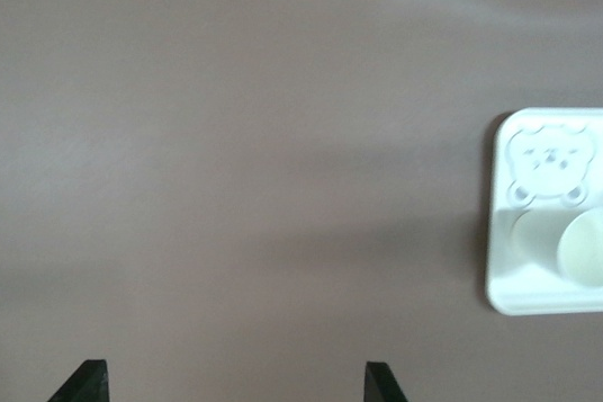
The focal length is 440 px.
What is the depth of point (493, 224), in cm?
47.0
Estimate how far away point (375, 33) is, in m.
0.437
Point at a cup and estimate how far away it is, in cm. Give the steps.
Position in the image: (573, 243)
Edges: (565, 211), (565, 278)
Apparent size = 278 - 211 = 67 px
Physical size ~ 6.5 cm
Distance from the camera = focal length * physical size / apparent size = 440 * 6.5 / 67 = 42.7 cm
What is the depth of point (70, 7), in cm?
41.0
